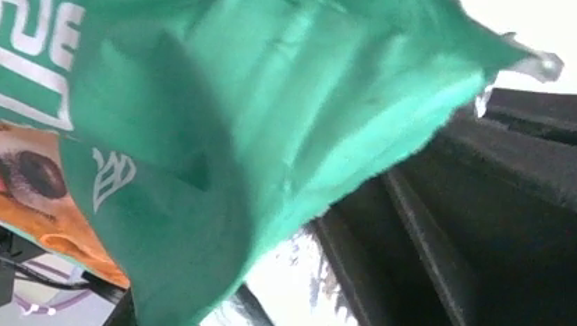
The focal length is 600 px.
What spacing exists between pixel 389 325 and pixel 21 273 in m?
0.493

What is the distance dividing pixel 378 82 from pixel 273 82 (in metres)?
0.016

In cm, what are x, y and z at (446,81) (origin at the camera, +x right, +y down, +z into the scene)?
(2.3, -1.2, 9.8)

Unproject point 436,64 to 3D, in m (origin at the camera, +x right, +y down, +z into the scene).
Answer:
(0.022, -0.015, 0.098)

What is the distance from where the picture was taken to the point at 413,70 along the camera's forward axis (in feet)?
0.321

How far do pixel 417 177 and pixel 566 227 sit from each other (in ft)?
0.097

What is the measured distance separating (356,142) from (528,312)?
0.206 ft

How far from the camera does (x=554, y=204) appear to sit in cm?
12.6

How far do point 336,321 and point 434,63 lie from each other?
0.078m

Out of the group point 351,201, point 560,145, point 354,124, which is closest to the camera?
point 354,124

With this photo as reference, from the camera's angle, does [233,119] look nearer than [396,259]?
Yes

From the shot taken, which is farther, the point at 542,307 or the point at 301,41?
the point at 542,307

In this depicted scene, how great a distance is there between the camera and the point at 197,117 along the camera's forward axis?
10.4 cm

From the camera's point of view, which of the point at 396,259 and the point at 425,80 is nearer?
the point at 425,80

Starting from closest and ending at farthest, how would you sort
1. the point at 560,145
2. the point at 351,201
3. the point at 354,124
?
the point at 354,124, the point at 560,145, the point at 351,201

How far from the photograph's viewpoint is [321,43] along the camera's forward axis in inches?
3.89

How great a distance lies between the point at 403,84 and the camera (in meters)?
0.097

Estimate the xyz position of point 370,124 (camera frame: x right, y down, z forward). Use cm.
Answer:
(1.2, -0.6, 9.7)

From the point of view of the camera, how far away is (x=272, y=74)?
0.324 ft

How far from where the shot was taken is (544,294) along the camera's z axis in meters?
0.133

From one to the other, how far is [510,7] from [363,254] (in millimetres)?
585

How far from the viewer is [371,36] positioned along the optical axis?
0.099m

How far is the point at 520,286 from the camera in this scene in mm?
137
